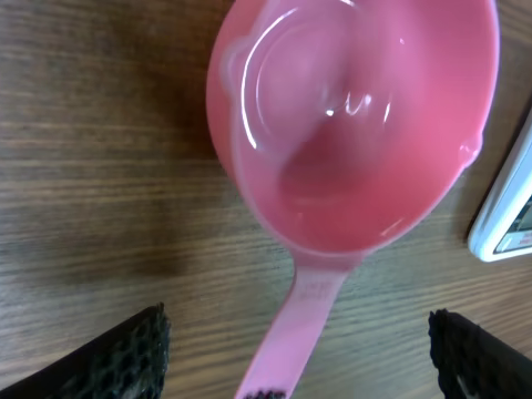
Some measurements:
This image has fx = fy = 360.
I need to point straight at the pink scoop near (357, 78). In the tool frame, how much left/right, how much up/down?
You'd move 0.015 meters right and 0.058 meters up.
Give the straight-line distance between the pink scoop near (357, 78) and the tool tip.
Around 0.072 meters to the pink scoop near (357, 78).
